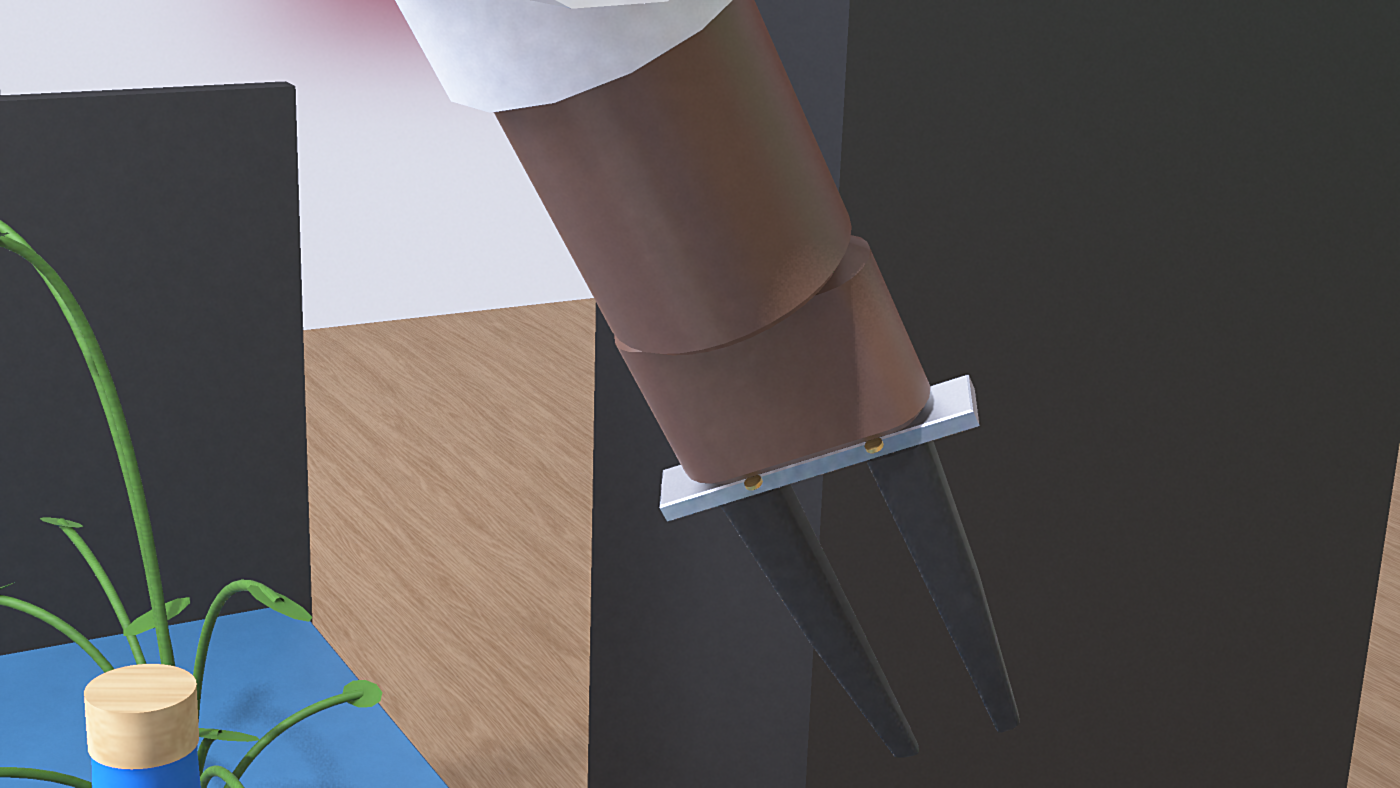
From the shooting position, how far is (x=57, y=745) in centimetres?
111.9

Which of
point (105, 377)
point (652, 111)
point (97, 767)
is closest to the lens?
point (652, 111)

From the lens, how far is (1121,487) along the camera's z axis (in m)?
1.474

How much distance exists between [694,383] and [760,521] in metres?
0.051

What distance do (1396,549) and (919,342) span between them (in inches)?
110.25

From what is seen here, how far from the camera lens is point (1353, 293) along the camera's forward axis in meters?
1.537

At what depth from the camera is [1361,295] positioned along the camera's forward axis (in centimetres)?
154.2

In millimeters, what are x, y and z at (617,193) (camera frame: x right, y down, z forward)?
(-19, -45, 440)

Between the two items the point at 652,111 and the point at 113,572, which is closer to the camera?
the point at 652,111

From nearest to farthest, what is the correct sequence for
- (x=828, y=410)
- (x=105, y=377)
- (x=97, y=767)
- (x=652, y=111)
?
(x=652, y=111)
(x=828, y=410)
(x=97, y=767)
(x=105, y=377)

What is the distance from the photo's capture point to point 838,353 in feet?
1.602

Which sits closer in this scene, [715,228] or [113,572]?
[715,228]

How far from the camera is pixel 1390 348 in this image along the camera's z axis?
62.09 inches

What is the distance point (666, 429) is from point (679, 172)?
0.093 metres

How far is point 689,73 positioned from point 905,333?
0.342 ft

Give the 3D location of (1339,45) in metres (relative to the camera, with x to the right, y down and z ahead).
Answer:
(0.476, -0.259, 1.451)

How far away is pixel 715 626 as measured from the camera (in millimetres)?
1498

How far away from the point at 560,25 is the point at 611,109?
0.026 meters

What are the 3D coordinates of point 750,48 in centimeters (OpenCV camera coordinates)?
(1.1, -7.8, 44.0)

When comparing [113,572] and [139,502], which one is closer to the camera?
[139,502]

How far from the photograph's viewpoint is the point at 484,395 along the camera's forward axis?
4562mm

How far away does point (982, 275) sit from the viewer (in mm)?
1349

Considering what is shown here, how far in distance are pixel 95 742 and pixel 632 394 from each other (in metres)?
1.052
